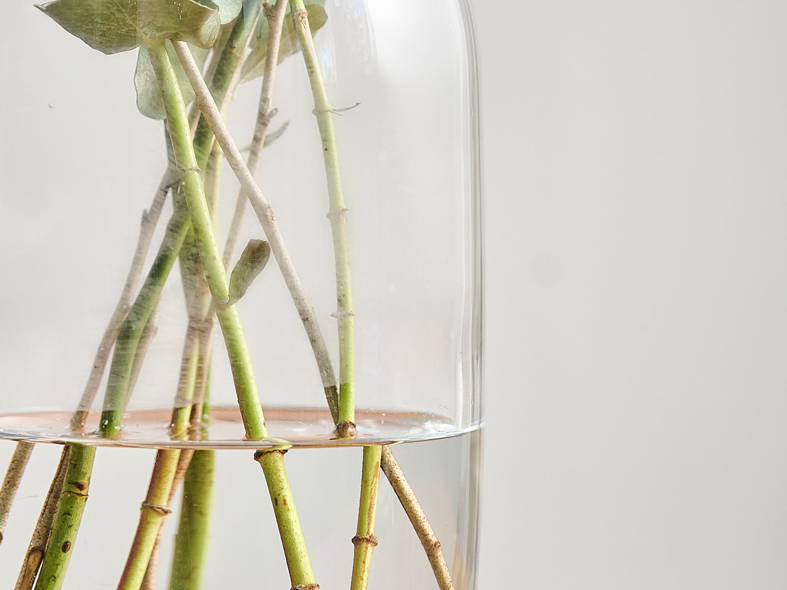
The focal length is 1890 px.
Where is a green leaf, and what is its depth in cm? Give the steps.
Position in the image: (132, 17)
Opposite edges: (36, 5), (219, 23)
Span in pixels = √((219 - 36)² + (23 - 5)²) = 184 px
Physical span ≈ 4.8 cm
Distance from the camera = focal length × physical span / span in pixels = 1890 × 4.8 / 184 = 49.3 cm
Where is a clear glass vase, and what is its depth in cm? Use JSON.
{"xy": [201, 342], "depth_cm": 51.6}
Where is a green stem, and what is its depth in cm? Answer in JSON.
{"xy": [253, 416], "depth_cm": 50.4}
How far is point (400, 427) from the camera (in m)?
0.53
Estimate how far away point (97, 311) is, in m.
0.52
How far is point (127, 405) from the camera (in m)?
0.52
